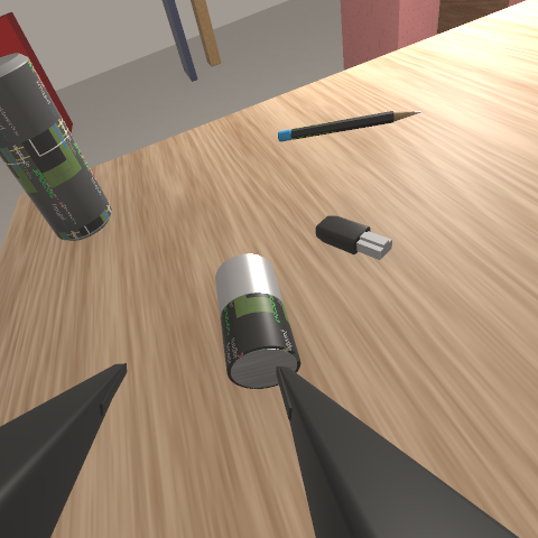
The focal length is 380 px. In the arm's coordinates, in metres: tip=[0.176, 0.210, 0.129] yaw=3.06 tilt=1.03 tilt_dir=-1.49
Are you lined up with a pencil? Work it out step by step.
Pencil: at (344, 124)
Where the gripper would land if lowered straight down: (220, 403)
Gap right in the image ≈ 0.107 m
Gap up in the image ≈ 0.235 m
Image right, in the arm's axes = (cos(yaw), sin(yaw)) = (cos(3.06), sin(3.06)) = (-0.997, 0.082)
Image up, in the arm's axes = (-sin(yaw), cos(yaw)) = (-0.082, -0.997)
Move = gap right × image right + gap up × image up = 0.107 × (-0.997, 0.082) + 0.235 × (-0.082, -0.997) = (-0.126, -0.226) m
Target = tip + move = (0.176, 0.210) + (-0.126, -0.226) = (0.050, -0.016) m
Distance to move = √((-0.126)² + (-0.226)²) = 0.259 m
Lined up (within 0.02 m)? 0.259 ≥ 0.02, so no
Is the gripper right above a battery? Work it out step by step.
Battery: at (253, 323)
Where the gripper would land if lowered straight down: (220, 403)
Gap right in the image ≈ 0.024 m
Gap up in the image ≈ 0.018 m
Image right, in the arm's axes = (cos(yaw), sin(yaw)) = (cos(3.06), sin(3.06)) = (-0.997, 0.082)
Image up, in the arm's axes = (-sin(yaw), cos(yaw)) = (-0.082, -0.997)
Move = gap right × image right + gap up × image up = 0.024 × (-0.997, 0.082) + 0.018 × (-0.082, -0.997) = (-0.025, -0.016) m
Target = tip + move = (0.176, 0.210) + (-0.025, -0.016) = (0.151, 0.194) m
Distance to move = √((-0.025)² + (-0.016)²) = 0.030 m
Lined up (within 0.02 m)? 0.030 ≥ 0.02, so no
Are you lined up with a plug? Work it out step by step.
Plug: at (352, 237)
Where the gripper would land if lowered straight down: (220, 403)
Gap right in the image ≈ 0.080 m
Gap up in the image ≈ 0.087 m
Image right, in the arm's axes = (cos(yaw), sin(yaw)) = (cos(3.06), sin(3.06)) = (-0.997, 0.082)
Image up, in the arm's axes = (-sin(yaw), cos(yaw)) = (-0.082, -0.997)
Move = gap right × image right + gap up × image up = 0.080 × (-0.997, 0.082) + 0.087 × (-0.082, -0.997) = (-0.087, -0.080) m
Target = tip + move = (0.176, 0.210) + (-0.087, -0.080) = (0.089, 0.130) m
Distance to move = √((-0.087)² + (-0.080)²) = 0.118 m
Lined up (within 0.02 m)? 0.118 ≥ 0.02, so no
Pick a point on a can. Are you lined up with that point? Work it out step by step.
Can: at (35, 144)
Where the gripper would land if lowered straight down: (220, 403)
Gap right in the image ≈ -0.113 m
Gap up in the image ≈ 0.162 m
Image right, in the arm's axes = (cos(yaw), sin(yaw)) = (cos(3.06), sin(3.06)) = (-0.997, 0.082)
Image up, in the arm's axes = (-sin(yaw), cos(yaw)) = (-0.082, -0.997)
Move = gap right × image right + gap up × image up = -0.113 × (-0.997, 0.082) + 0.162 × (-0.082, -0.997) = (0.099, -0.171) m
Target = tip + move = (0.176, 0.210) + (0.099, -0.171) = (0.275, 0.039) m
Distance to move = √(0.099² + (-0.171)²) = 0.198 m
Lined up (within 0.02 m)? 0.198 ≥ 0.02, so no
